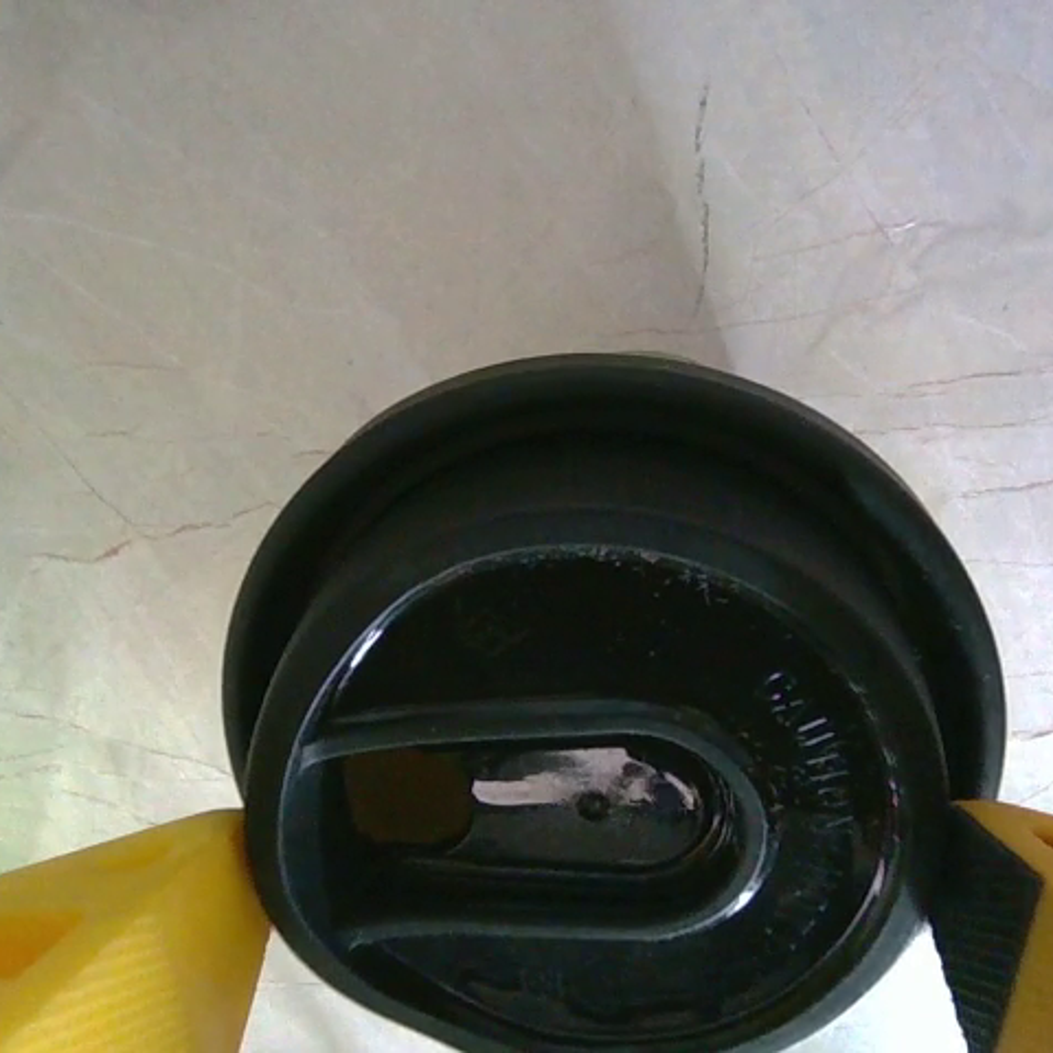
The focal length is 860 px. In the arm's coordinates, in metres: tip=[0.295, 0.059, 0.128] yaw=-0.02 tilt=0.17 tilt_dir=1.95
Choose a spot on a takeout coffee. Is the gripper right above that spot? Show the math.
Takeout coffee: at (610, 639)
Going straight down, the gripper lands at: (602, 854)
Error right in the image ≈ 0.001 m
Error up in the image ≈ 0.027 m
Image right, in the arm's axes = (cos(yaw), sin(yaw)) = (cos(-0.02), sin(-0.02)) = (1.000, -0.020)
Image up, in the arm's axes = (-sin(yaw), cos(yaw)) = (0.020, 1.000)
Move = error right · image right + error up · image up = 0.001 · (1.000, -0.020) + 0.027 · (0.020, 1.000) = (0.002, 0.027) m
Target = tip + move = (0.295, 0.059) + (0.002, 0.027) = (0.297, 0.086) m
Length of the move = √(0.002² + 0.027²) = 0.027 m
Lined up (within 0.02 m)? 0.027 ≥ 0.02, so no
